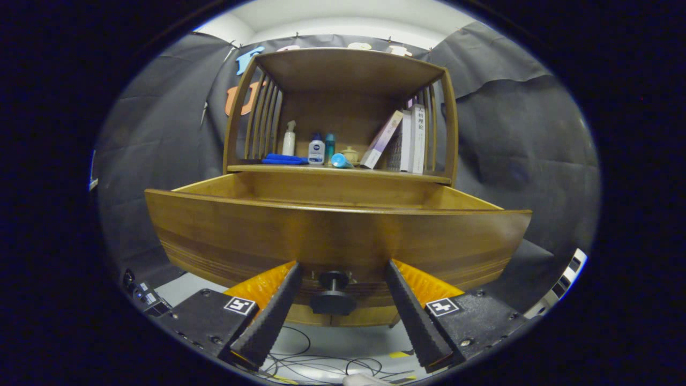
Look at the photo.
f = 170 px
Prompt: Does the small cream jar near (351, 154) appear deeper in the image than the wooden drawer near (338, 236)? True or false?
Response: True.

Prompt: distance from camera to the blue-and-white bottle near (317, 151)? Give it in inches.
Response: 24.4

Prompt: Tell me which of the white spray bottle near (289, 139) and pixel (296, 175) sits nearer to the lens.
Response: pixel (296, 175)

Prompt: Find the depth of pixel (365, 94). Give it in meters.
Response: 0.614

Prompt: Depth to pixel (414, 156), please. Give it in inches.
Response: 19.5

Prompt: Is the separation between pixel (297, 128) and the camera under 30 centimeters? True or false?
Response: False.

